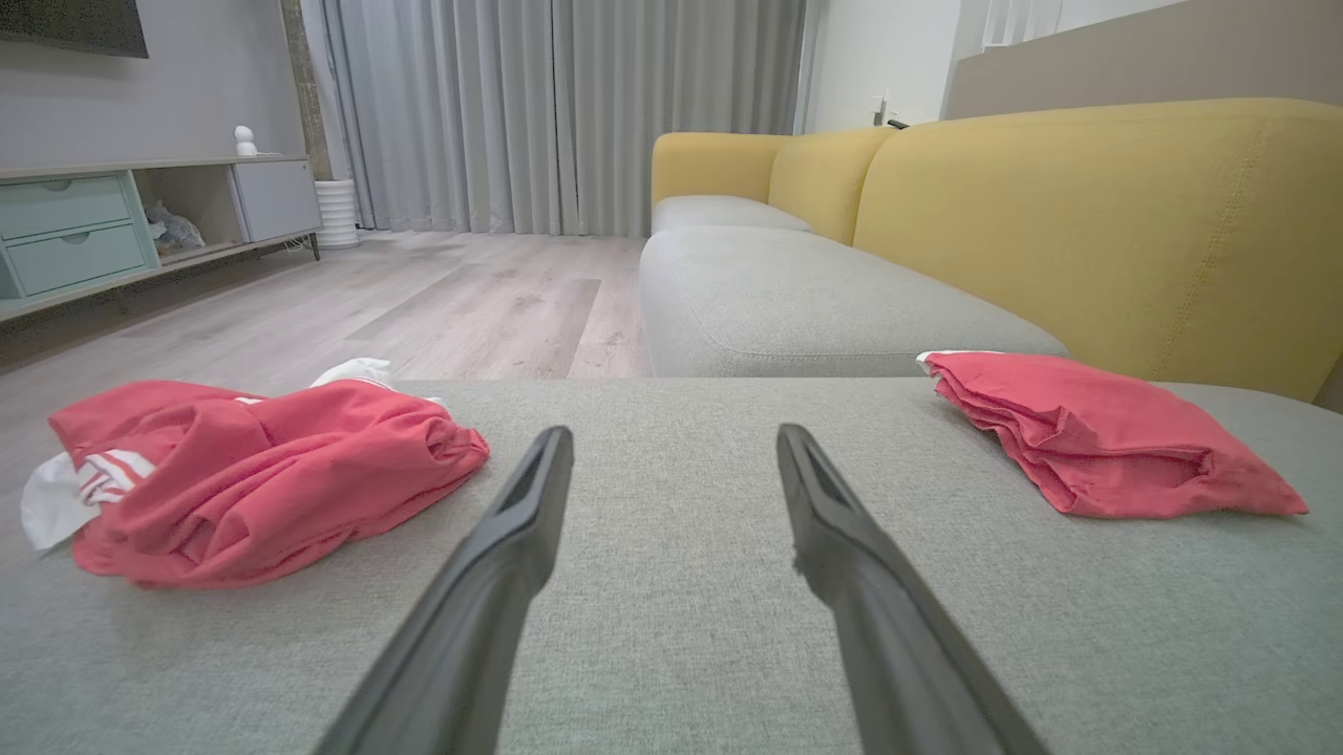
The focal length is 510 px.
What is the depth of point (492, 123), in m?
3.266
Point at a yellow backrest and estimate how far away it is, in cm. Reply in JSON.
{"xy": [1135, 221], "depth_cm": 67.7}
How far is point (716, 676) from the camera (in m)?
0.193
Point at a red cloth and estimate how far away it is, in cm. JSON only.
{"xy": [239, 483], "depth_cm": 21.2}
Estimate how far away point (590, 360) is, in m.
1.467
